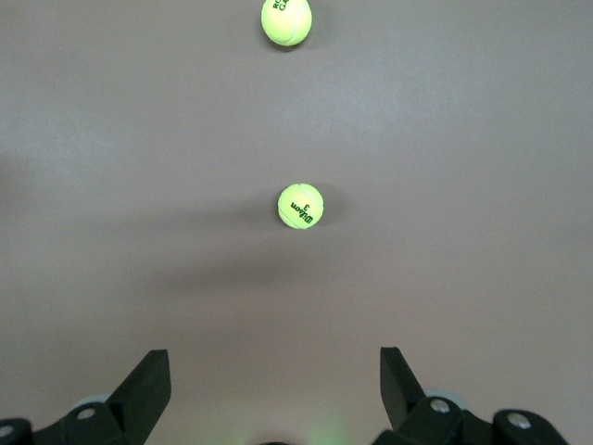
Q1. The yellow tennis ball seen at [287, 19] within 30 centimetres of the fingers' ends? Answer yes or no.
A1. no

